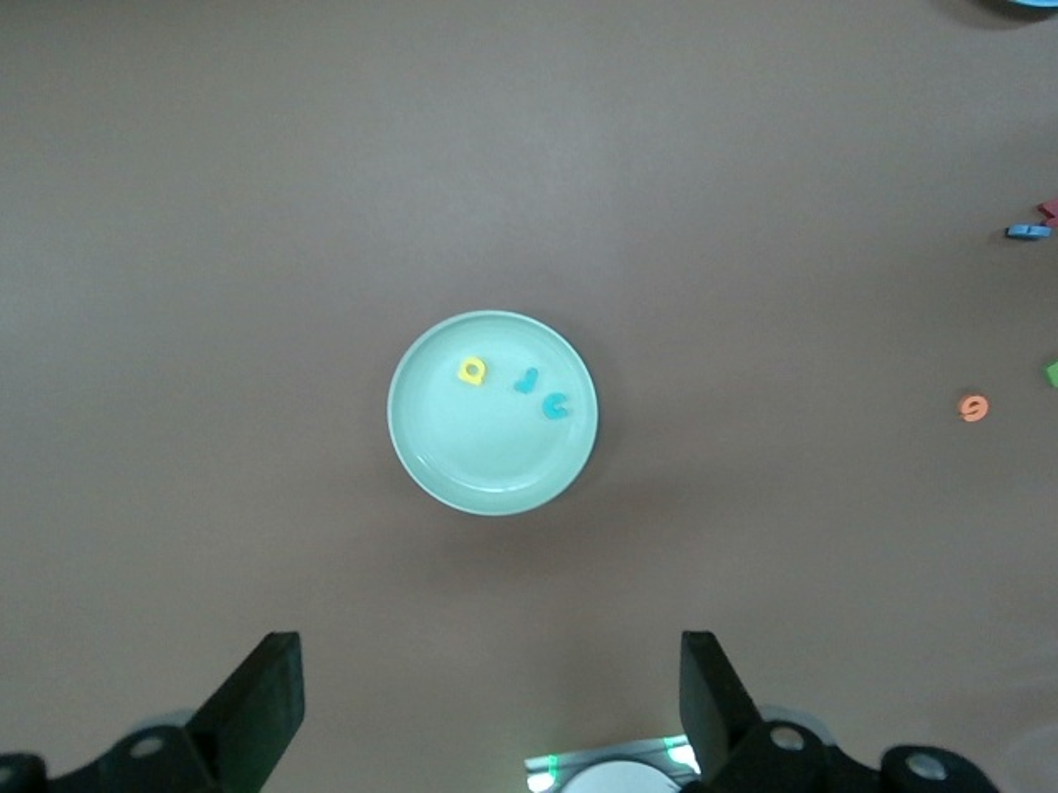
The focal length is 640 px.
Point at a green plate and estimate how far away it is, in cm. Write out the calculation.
Pixel: (493, 441)
Edge pixels: (389, 413), (597, 413)
Apparent span = 597 - 389 = 208 px
True span ≈ 19.8 cm
Distance = focal length * true span / apparent span = 640 * 19.8 / 208 = 60.9 cm
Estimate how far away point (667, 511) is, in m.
0.651
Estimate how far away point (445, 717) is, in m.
0.696
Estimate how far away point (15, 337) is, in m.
0.617
